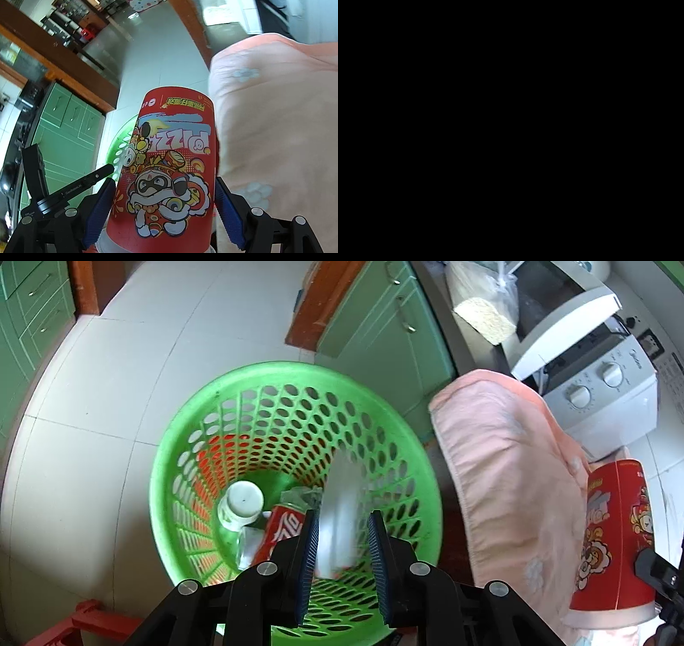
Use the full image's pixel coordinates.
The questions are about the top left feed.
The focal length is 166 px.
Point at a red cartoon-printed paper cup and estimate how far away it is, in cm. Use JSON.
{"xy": [171, 170], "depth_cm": 9.1}
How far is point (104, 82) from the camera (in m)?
1.627
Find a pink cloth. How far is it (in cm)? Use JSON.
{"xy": [297, 143], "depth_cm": 15.3}
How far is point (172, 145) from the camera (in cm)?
9.6
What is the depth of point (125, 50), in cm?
234.1
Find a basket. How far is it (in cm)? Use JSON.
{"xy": [120, 143], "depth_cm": 44.1}
